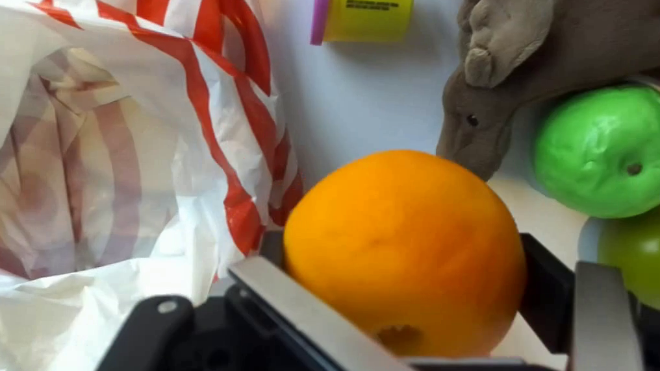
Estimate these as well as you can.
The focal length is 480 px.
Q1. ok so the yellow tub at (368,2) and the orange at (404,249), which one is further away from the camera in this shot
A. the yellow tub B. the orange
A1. A

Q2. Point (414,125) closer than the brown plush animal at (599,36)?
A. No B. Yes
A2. A

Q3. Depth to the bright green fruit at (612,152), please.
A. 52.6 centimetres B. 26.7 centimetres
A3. B

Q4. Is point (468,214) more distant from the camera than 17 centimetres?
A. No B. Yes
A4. A

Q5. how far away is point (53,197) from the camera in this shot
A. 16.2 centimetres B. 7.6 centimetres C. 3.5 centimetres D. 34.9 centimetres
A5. D

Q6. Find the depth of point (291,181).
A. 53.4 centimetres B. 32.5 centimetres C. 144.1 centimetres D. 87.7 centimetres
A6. B

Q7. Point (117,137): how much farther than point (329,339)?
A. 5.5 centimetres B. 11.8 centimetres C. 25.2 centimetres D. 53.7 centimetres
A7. C

